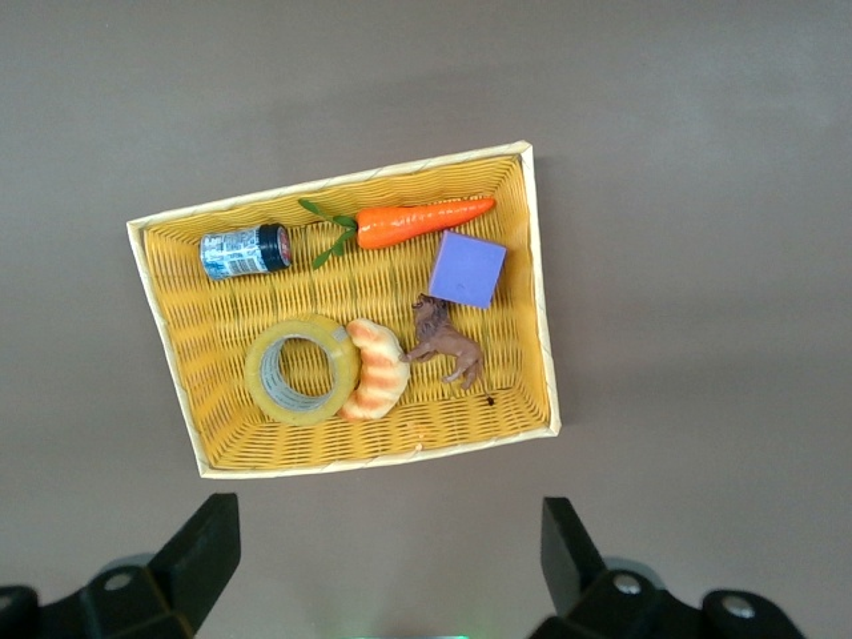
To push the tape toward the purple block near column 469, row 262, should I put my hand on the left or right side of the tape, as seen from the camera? Left
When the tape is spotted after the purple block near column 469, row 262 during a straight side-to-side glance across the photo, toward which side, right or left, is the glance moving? Left
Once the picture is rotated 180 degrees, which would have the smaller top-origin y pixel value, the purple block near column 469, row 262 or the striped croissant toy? The striped croissant toy
